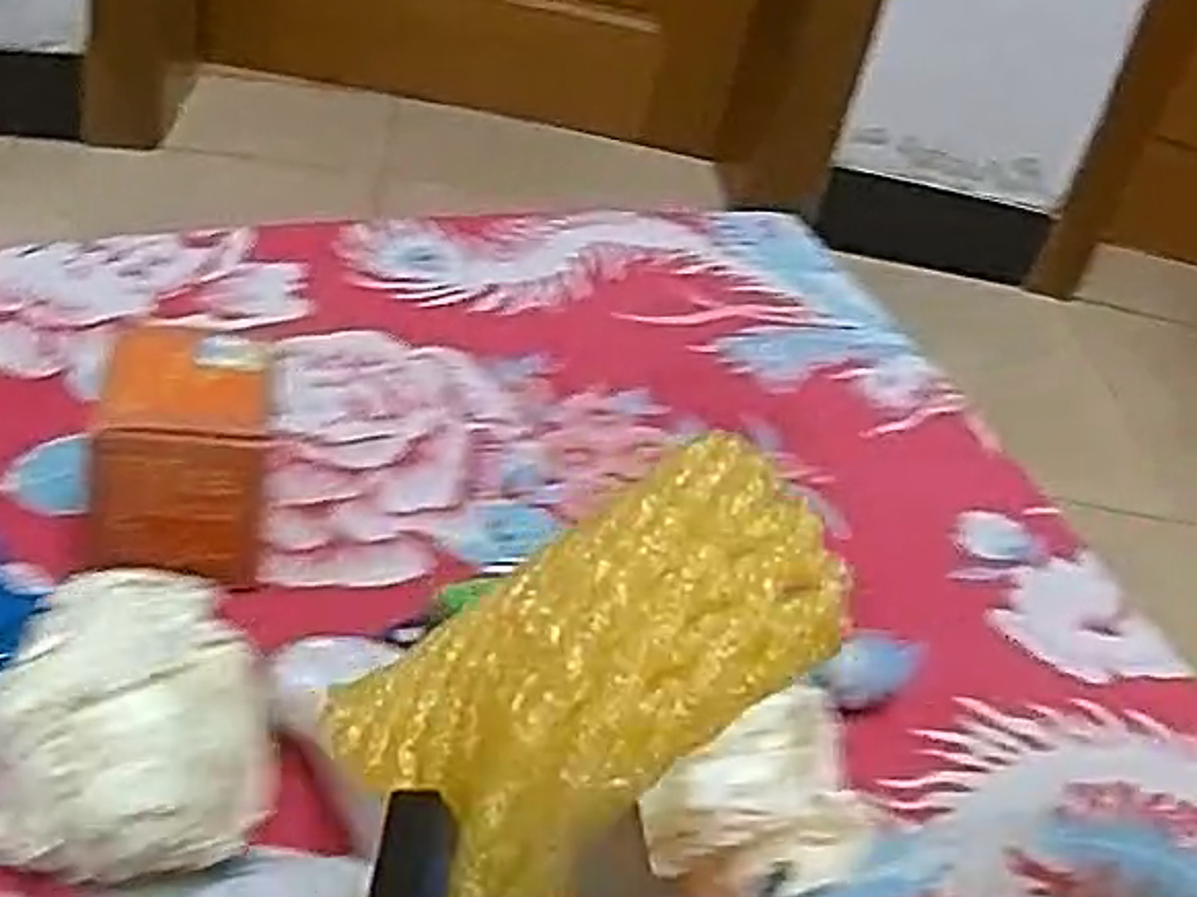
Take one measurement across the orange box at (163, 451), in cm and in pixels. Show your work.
Real size: about 4.1 cm
Edge pixels: (89, 443), (265, 462)
Size in pixels = sqrt((265 - 89)^2 + (462 - 443)^2) = 177 px
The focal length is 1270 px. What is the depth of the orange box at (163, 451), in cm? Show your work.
Depth = focal length * real size / size in pixels = 1270 * 4.1 / 177 = 29.4 cm
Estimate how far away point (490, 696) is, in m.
0.125
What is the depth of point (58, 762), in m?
0.222
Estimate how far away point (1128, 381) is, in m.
1.609
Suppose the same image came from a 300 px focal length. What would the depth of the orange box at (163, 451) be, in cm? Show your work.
Depth = focal length * real size / size in pixels = 300 * 4.1 / 177 = 6.9 cm
